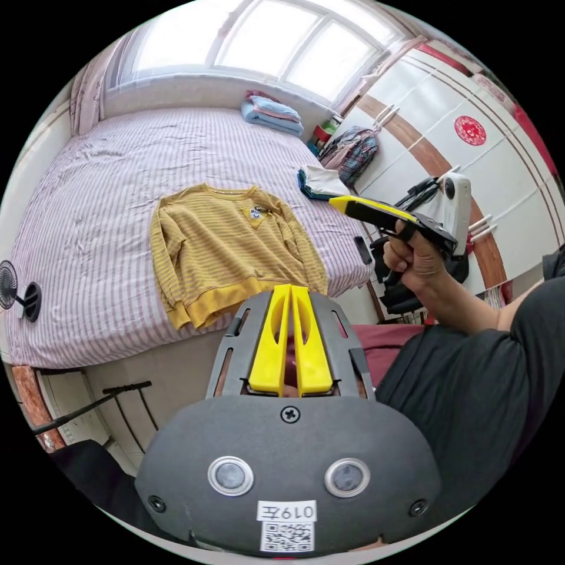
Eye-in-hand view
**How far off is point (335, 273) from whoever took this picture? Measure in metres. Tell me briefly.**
Point (335, 273) is at a depth of 0.733 m.

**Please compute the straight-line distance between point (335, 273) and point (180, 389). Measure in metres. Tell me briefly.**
The Euclidean distance from point (335, 273) to point (180, 389) measures 1.045 m.

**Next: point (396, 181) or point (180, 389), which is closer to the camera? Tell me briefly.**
In the comparison between point (396, 181) and point (180, 389), the closer to the camera is point (180, 389).

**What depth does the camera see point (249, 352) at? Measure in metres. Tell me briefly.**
The range from the camera to point (249, 352) is 0.073 m.

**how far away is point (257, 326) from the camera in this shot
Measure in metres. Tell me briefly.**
The distance from the camera to point (257, 326) is 0.086 m.

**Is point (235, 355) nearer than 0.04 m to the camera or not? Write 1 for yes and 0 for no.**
0

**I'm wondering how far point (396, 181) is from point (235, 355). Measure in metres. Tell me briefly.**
The straight-line distance between point (235, 355) and point (396, 181) is 1.713 m.

